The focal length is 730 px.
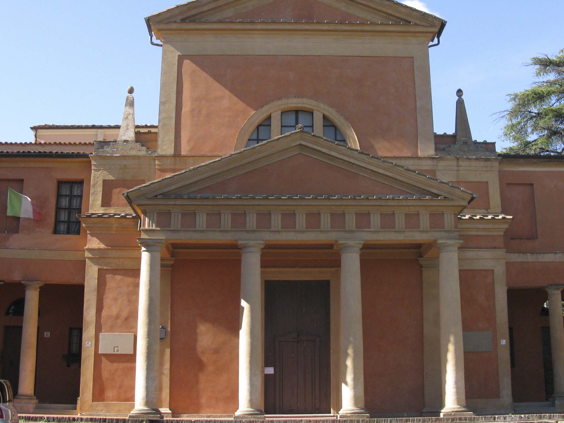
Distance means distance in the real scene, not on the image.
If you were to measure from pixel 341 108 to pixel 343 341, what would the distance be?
7665 millimetres

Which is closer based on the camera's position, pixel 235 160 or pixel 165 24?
pixel 235 160

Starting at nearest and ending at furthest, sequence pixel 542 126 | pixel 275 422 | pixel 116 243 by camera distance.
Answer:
1. pixel 275 422
2. pixel 116 243
3. pixel 542 126

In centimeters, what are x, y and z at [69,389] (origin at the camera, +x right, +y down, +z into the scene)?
(-687, 575, 2414)

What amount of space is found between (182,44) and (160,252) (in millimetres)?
7511

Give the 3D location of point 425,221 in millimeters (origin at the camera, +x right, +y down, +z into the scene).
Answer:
(3757, 261, 19102)

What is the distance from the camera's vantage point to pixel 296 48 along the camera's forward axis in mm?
23042

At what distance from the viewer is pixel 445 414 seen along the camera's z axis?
719 inches

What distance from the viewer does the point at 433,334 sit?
834 inches

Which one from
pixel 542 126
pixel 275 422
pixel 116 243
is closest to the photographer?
pixel 275 422

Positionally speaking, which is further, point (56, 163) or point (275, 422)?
point (56, 163)

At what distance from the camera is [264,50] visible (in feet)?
75.6

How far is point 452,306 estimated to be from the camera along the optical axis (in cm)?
1894

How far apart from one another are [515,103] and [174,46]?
21288 millimetres

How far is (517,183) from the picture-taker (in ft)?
77.3

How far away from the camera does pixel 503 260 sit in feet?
71.4

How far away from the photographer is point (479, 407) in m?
20.9

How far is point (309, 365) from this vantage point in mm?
21489

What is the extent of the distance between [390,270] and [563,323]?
7.16 m

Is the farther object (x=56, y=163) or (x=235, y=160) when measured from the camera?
(x=56, y=163)

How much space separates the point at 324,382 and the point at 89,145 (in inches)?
638

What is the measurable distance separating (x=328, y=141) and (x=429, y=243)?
3965 millimetres

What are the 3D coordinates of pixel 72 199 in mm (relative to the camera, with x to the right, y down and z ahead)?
(-6691, -388, 23698)
